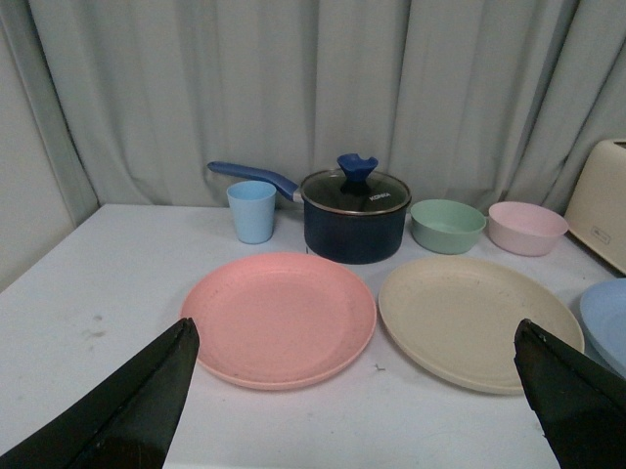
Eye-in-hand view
the pink plate at (284,319) distance from fingertips = 379 millimeters
